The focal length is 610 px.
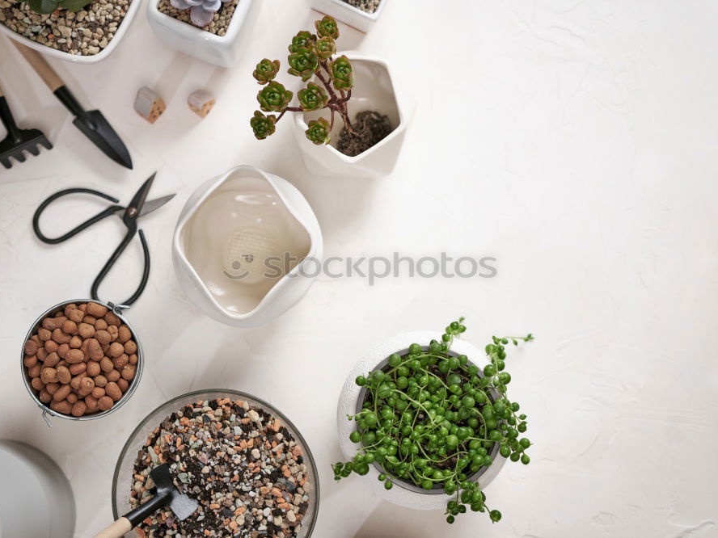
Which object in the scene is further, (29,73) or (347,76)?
(29,73)

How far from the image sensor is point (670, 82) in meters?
1.13

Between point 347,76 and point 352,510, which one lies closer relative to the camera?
point 347,76

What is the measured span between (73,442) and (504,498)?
0.78 meters

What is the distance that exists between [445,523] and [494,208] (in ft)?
1.88

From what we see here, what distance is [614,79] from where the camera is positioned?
3.68ft

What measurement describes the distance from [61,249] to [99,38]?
371 mm

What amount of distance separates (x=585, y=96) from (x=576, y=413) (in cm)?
58

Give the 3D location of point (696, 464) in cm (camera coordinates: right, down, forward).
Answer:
(62, 36, 112)

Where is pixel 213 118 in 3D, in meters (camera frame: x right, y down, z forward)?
(-0.26, -0.27, 1.10)

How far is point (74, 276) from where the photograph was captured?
110 centimetres

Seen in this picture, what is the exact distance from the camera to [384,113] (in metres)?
1.04

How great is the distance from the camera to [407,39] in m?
1.11

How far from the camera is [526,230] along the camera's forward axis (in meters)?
1.11

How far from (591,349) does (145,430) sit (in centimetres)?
80

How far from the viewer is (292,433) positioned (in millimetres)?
1027

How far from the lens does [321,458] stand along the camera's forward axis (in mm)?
1094

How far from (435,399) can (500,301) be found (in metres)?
0.32

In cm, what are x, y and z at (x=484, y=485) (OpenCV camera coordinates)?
(18, 32, 90)

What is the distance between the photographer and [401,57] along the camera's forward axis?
3.64 ft
